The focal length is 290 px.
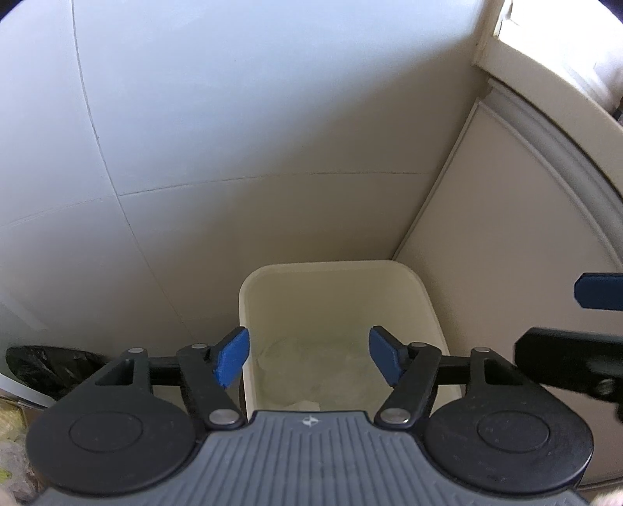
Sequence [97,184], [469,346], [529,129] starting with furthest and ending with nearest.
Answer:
[469,346] > [97,184] > [529,129]

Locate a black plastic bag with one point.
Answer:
(42,365)

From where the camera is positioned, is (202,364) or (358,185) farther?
(358,185)

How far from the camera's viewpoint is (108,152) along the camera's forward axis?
179 millimetres

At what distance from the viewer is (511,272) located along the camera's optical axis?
19.7cm

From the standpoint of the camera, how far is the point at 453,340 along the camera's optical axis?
0.279 m

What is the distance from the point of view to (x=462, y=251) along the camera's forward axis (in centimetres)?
25.4

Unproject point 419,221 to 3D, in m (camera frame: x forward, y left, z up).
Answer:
(0.322, -0.132, 0.053)

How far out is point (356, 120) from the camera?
22.4cm

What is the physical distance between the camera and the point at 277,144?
226 mm

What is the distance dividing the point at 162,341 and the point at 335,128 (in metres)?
0.446

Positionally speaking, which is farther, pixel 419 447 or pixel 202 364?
pixel 202 364

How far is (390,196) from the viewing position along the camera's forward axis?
311 mm

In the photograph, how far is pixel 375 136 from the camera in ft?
0.792

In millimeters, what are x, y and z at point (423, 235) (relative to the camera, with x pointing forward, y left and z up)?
(318, -134, 37)

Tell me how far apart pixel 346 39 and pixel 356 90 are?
0.046 metres

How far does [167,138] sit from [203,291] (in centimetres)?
22.5

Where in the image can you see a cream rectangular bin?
(331, 269)

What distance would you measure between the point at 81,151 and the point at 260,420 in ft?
0.788
